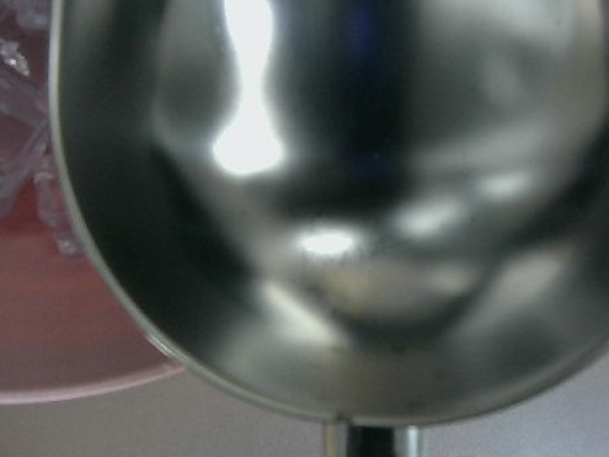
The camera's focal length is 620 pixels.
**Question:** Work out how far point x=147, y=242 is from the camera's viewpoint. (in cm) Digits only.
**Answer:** 11.6

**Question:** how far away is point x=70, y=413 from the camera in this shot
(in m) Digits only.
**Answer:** 0.265

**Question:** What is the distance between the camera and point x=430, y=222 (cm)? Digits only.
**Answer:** 12.2

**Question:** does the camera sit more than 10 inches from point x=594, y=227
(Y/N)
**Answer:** N

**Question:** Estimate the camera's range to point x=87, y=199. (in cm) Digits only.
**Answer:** 11.3

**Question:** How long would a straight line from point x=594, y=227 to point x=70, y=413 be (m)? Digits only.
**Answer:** 0.227

